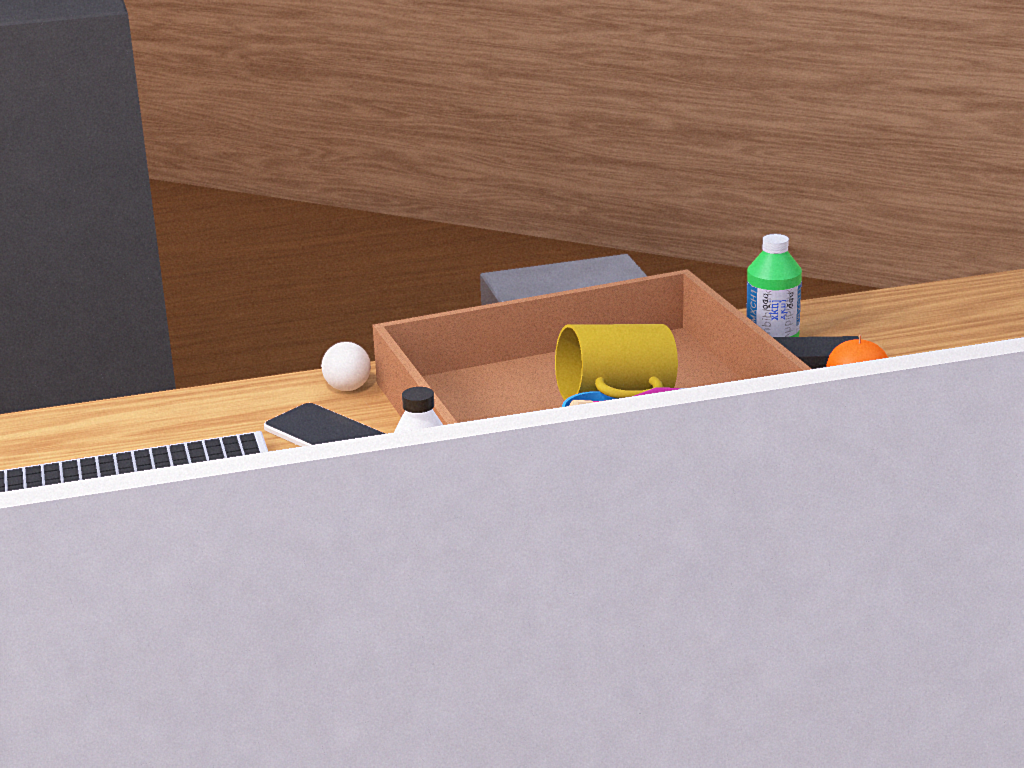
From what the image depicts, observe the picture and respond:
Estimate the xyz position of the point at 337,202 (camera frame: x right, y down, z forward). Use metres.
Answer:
(-0.523, -0.544, 5.383)

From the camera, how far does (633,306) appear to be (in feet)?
7.127

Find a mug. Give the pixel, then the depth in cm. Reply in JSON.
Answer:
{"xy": [615, 359], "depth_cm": 187.9}

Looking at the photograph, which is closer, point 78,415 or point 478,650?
point 478,650

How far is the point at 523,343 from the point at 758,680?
92.1 cm

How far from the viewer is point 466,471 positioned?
1136mm

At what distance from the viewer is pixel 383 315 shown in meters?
4.639

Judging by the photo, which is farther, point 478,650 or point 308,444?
point 308,444

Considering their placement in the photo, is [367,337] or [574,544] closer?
[574,544]

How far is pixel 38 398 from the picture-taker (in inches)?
114.18

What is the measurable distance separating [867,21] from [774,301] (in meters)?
2.496

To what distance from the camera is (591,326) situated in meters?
1.899

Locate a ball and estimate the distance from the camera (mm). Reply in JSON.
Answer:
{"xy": [346, 366], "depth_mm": 2052}

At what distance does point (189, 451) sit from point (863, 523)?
0.908 m

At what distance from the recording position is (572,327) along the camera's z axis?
6.214ft

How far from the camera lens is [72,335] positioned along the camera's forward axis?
9.419ft

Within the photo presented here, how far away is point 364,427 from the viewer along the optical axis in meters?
1.984

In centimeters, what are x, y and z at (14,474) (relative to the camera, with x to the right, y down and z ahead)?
(-52.5, 9.5, 189.3)

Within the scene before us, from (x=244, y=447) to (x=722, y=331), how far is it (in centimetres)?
57.6
